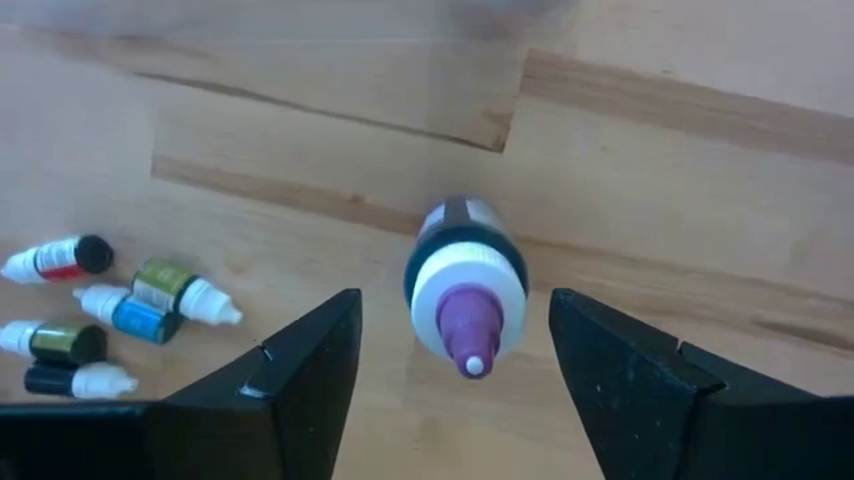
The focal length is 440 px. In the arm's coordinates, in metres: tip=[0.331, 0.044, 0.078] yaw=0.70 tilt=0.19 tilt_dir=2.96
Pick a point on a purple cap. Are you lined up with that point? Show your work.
Purple cap: pixel (470, 294)
Where the gripper would land: (467, 313)
Error right in the picture ≈ 0.001 m
Error up in the picture ≈ 0.009 m
Picture right, in the arm's axes = (cos(yaw), sin(yaw)) = (cos(0.70), sin(0.70)) = (0.765, 0.644)
Picture up, in the arm's axes = (-sin(yaw), cos(yaw)) = (-0.644, 0.765)
Move = error right × picture right + error up × picture up = 0.001 × (0.765, 0.644) + 0.009 × (-0.644, 0.765) = (-0.005, 0.008) m
Target = tip + move = (0.331, 0.044) + (-0.005, 0.008) = (0.326, 0.052) m
Distance to move = √((-0.005)² + 0.008²) = 0.009 m
Lined up (within 0.02 m)? 0.009 < 0.02, so yes
